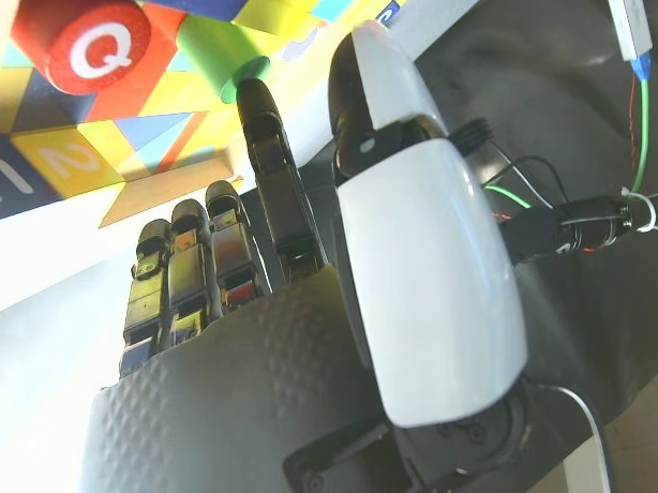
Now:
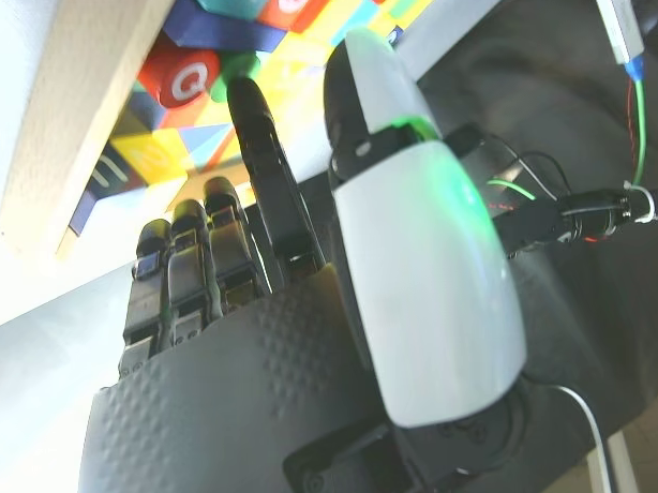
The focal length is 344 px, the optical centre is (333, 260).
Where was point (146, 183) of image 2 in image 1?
[63, 195]
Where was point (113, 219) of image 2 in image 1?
[20, 245]
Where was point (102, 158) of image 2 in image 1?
out of view
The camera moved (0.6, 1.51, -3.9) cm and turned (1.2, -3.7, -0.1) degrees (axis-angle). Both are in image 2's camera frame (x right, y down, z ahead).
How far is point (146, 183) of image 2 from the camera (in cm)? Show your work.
Match in image 1: (63, 195)
Lens distortion: too large to triangulate
Estimated depth ≈ 14.2 cm
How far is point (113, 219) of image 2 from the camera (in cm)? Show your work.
Match in image 1: (20, 245)
Lens distortion: too large to triangulate
Estimated depth ≈ 14.3 cm
